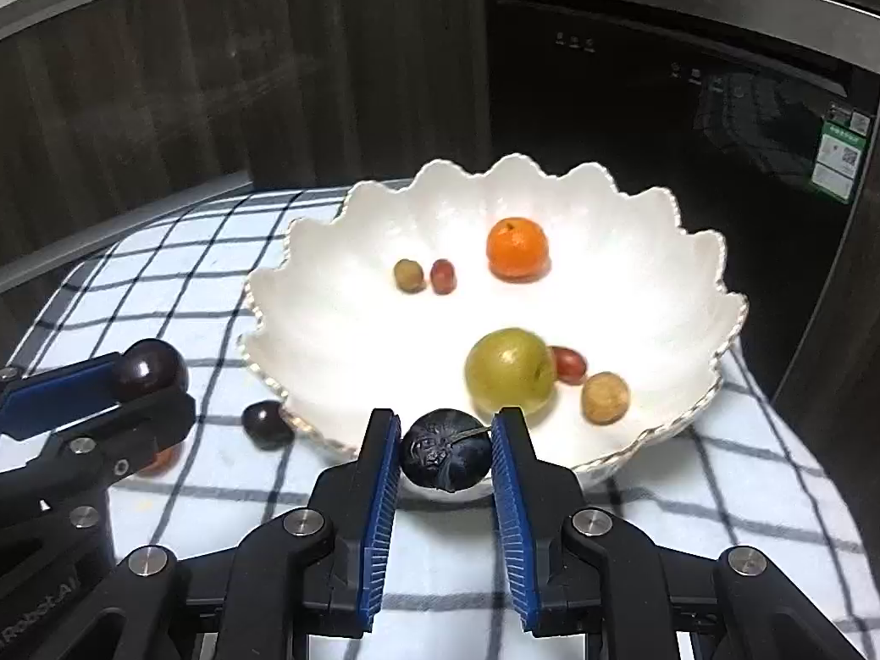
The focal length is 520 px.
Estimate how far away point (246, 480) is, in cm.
26.1
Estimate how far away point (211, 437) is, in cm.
28.6
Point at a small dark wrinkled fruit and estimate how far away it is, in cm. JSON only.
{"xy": [444, 450], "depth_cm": 11.6}
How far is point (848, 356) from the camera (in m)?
0.405
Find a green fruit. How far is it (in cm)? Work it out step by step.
Location: (510, 366)
Edges: (465, 368), (555, 373)
Apparent size = √((555 − 465)² + (373 − 368)²) = 90 px
Physical size ≈ 4.6 cm
Depth = focal length × physical size / apparent size = 520 × 4.6 / 90 = 26.6 cm
